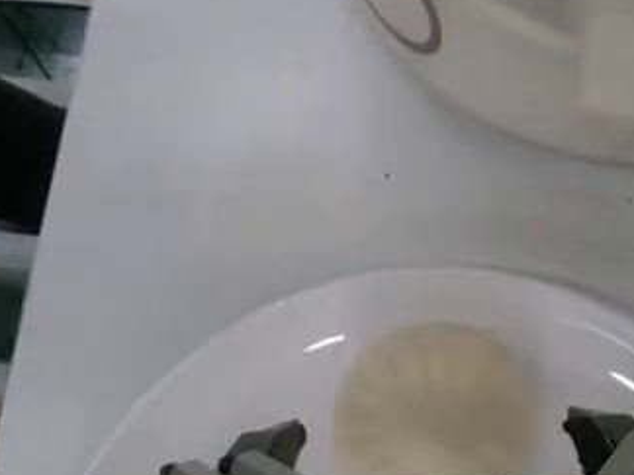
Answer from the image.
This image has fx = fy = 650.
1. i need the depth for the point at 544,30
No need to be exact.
0.20 metres
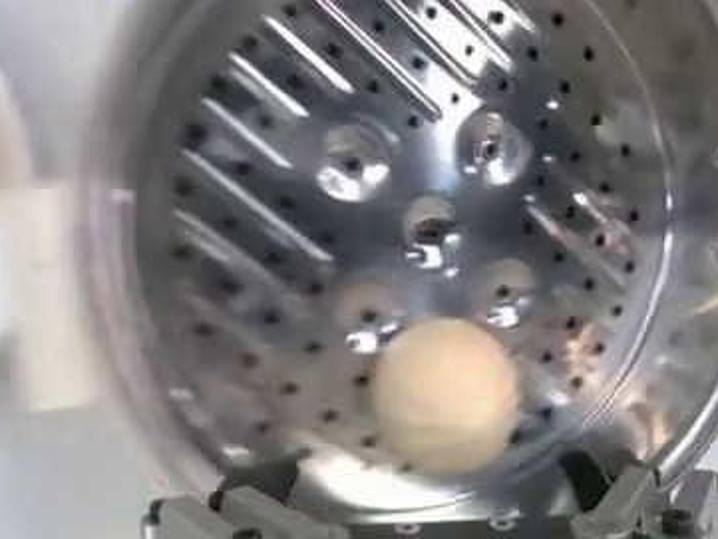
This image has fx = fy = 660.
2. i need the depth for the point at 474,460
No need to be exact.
0.29 metres
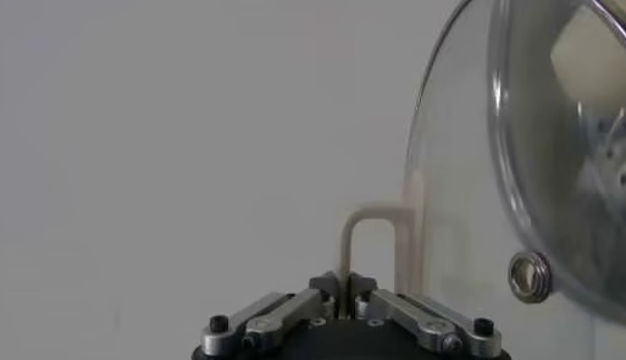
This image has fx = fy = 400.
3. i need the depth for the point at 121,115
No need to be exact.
0.51 metres
